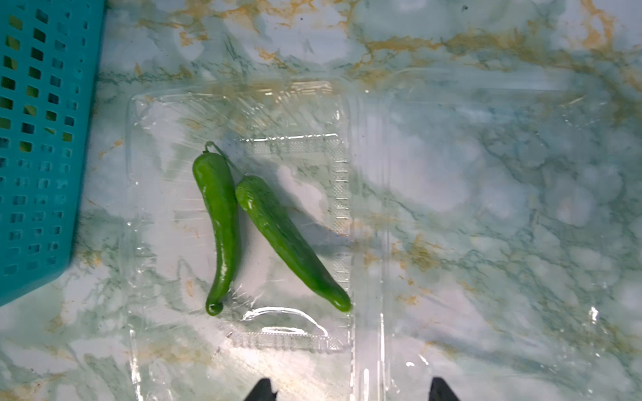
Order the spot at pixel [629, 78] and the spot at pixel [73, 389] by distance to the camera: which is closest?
When the spot at pixel [629, 78] and the spot at pixel [73, 389] are compared by distance to the camera, the closer is the spot at pixel [629, 78].

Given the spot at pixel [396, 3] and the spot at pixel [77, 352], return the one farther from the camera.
For the spot at pixel [396, 3] versus the spot at pixel [77, 352], the deeper object is the spot at pixel [77, 352].

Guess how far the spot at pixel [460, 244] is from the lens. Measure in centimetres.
In camera coordinates, the spot at pixel [460, 244] has a depth of 18.2 centimeters.

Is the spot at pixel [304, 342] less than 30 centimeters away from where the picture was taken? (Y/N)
Y

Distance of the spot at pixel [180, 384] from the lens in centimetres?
The camera's distance to the spot at pixel [180, 384] comes out to 21.6 centimeters.

